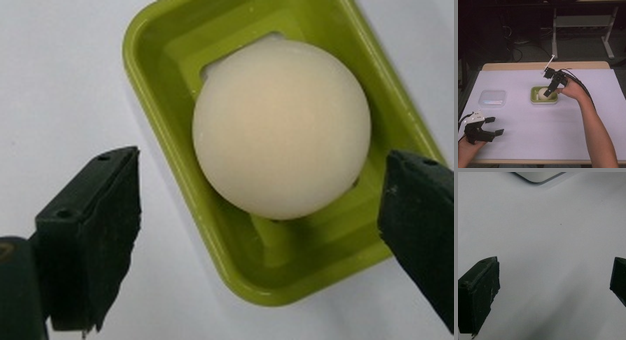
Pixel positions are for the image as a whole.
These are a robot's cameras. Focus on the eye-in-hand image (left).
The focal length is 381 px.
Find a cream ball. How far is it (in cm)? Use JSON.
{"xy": [281, 140], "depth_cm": 13.2}
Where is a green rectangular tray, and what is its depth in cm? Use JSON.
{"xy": [164, 39], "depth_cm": 16.6}
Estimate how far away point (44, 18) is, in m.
0.198
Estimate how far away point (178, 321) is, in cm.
17.6
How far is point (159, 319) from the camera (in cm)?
17.7
